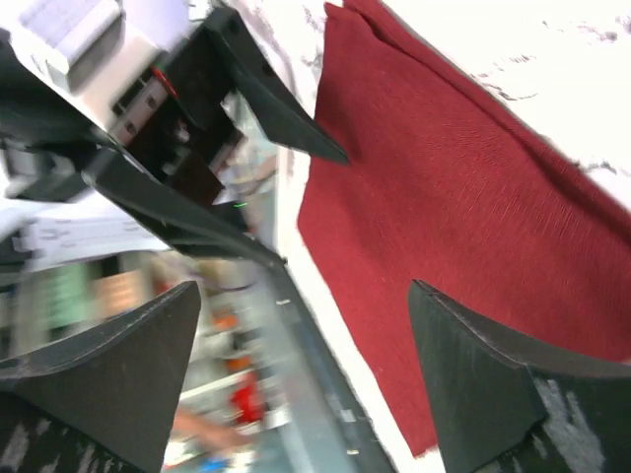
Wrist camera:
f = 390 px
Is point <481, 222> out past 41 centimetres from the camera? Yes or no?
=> no
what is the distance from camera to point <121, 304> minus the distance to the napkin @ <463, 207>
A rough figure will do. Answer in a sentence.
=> The depth gap between the napkin @ <463, 207> and the farther point <121, 304> is 234 centimetres.
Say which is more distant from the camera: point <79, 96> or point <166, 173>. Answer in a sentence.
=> Comparing how far point <79, 96> and point <166, 173> are from the camera, the farther is point <166, 173>.
